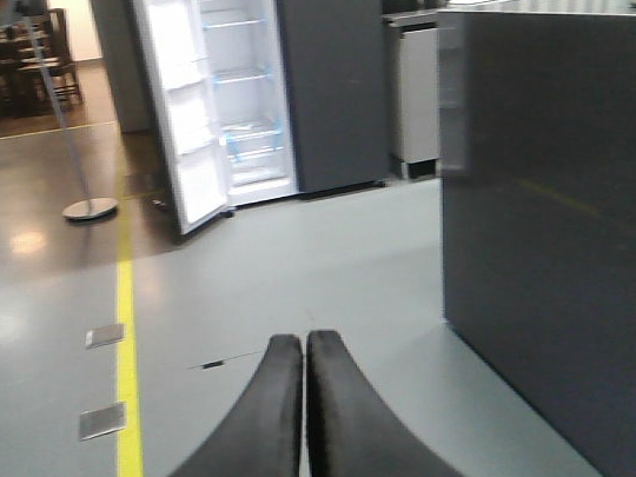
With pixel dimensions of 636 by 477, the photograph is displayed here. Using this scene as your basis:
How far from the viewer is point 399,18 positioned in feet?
9.063

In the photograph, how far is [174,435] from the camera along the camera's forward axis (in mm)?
1445

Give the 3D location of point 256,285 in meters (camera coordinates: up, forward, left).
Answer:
(-0.173, 2.123, 0.227)

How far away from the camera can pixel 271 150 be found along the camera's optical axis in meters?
2.841

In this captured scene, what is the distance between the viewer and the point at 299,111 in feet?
8.861

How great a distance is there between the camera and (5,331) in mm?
1992

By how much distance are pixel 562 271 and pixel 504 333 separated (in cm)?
32.0

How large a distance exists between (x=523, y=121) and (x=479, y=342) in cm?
66.5

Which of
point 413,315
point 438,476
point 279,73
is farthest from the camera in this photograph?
point 279,73

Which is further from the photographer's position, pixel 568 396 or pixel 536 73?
pixel 568 396

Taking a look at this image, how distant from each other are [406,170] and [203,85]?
1.147 meters

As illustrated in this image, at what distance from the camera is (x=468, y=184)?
1489 mm

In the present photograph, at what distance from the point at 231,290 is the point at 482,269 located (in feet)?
3.097

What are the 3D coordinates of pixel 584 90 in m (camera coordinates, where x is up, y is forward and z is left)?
(0.264, 1.048, -0.472)

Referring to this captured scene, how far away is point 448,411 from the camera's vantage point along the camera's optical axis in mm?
1444

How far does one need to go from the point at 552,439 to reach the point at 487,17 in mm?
943

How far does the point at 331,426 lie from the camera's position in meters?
0.082

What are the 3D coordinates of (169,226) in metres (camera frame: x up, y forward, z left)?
(0.055, 2.738, 0.706)

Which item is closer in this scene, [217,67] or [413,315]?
[413,315]

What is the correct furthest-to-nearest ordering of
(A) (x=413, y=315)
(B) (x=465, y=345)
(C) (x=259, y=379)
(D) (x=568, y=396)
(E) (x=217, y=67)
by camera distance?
(E) (x=217, y=67), (A) (x=413, y=315), (B) (x=465, y=345), (D) (x=568, y=396), (C) (x=259, y=379)

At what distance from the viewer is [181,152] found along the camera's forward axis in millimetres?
2384

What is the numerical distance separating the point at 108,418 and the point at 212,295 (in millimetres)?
643

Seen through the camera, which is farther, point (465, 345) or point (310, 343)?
point (465, 345)
